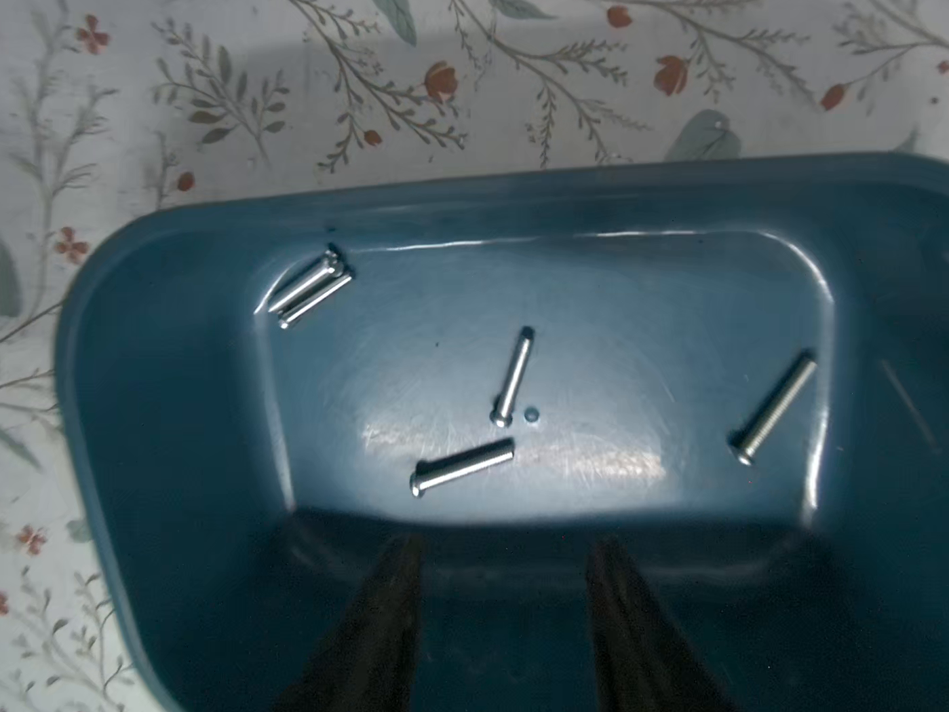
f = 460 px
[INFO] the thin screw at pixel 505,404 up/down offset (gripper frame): down: 1 inch
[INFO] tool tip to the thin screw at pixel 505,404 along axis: 3 inches
